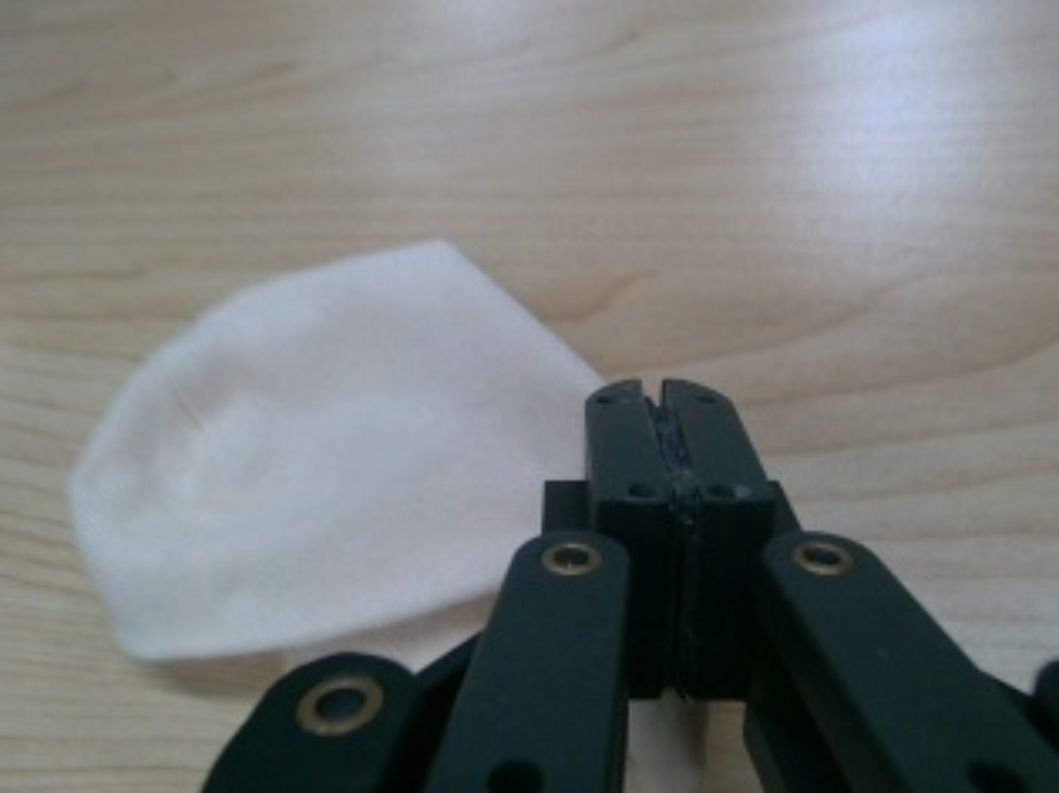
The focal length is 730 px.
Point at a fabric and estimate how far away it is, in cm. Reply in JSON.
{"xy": [331, 445], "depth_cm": 13.0}
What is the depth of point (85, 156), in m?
0.237
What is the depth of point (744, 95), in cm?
18.5
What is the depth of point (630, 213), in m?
0.168
